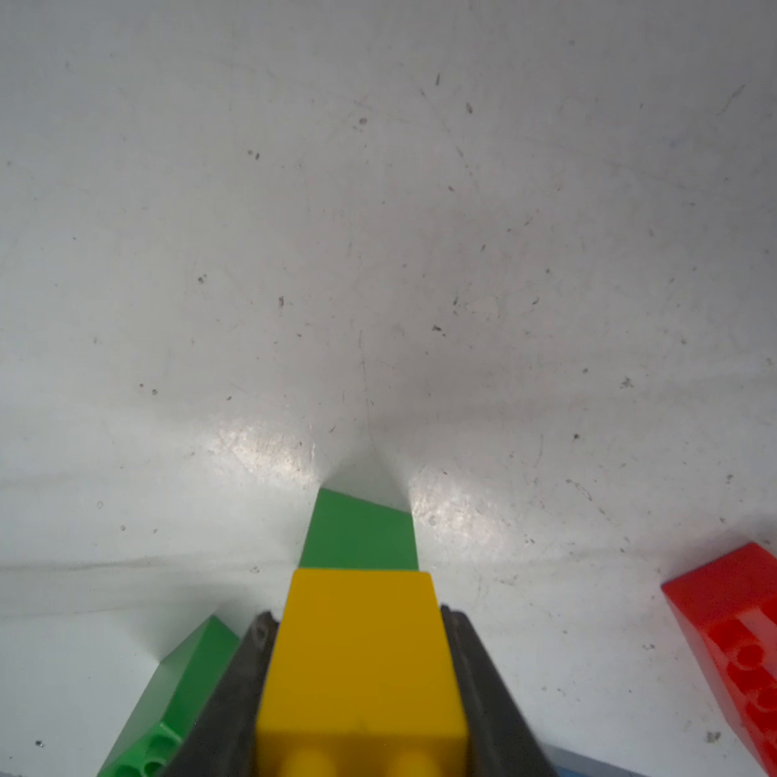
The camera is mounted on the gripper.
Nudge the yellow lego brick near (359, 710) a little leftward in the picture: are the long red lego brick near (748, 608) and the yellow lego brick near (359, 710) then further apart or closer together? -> further apart
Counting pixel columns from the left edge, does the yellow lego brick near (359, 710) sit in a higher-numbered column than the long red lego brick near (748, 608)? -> no
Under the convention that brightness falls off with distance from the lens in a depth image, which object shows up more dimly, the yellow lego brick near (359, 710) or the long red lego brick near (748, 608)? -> the long red lego brick
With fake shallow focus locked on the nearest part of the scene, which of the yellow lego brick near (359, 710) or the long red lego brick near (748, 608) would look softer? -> the long red lego brick
